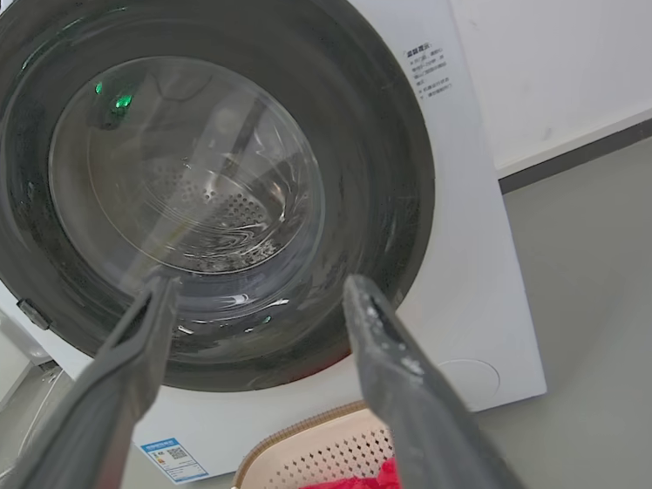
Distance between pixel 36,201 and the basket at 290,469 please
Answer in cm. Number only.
48.2
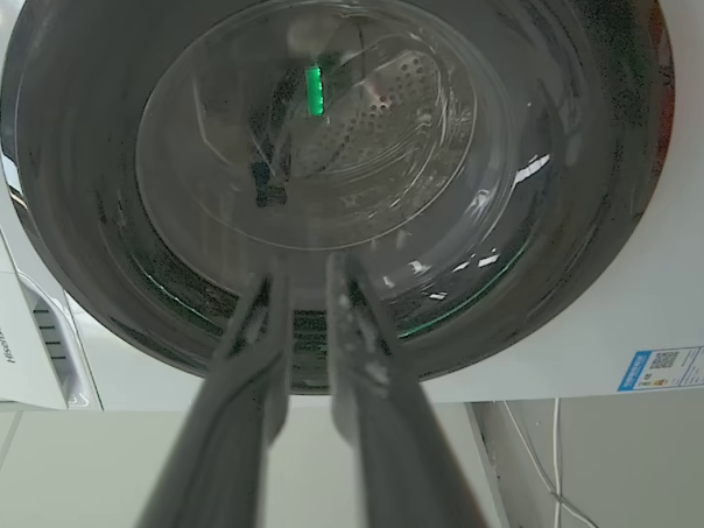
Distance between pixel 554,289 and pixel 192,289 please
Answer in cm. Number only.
32.8
